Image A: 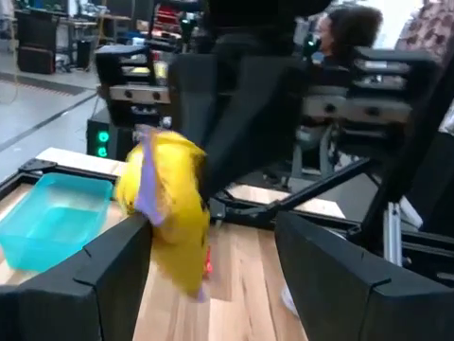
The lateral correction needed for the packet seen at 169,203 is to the left.
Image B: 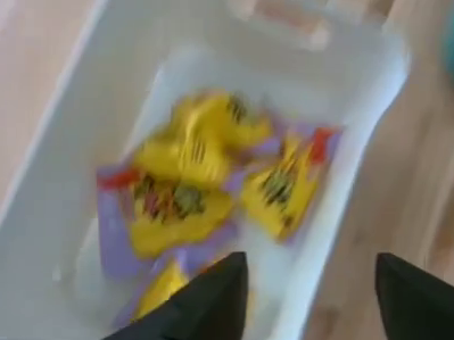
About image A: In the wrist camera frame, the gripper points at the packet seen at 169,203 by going up.
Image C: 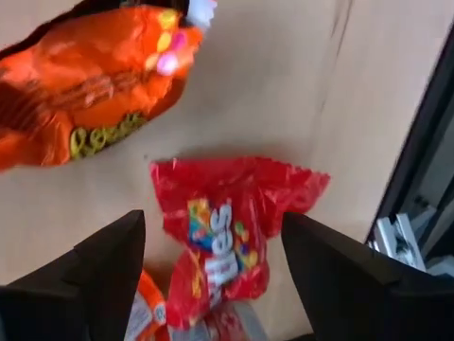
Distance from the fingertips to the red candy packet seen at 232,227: 0.5 inches.
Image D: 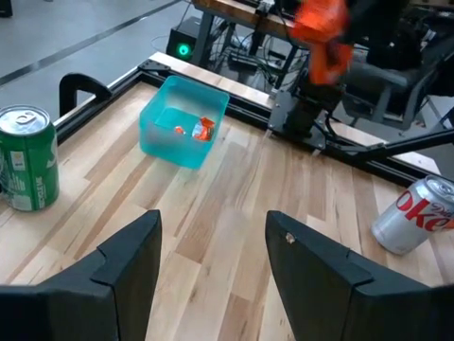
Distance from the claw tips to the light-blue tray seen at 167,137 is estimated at 15.2 inches.
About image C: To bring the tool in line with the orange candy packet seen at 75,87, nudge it left.
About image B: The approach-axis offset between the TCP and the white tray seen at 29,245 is 1.9 inches.
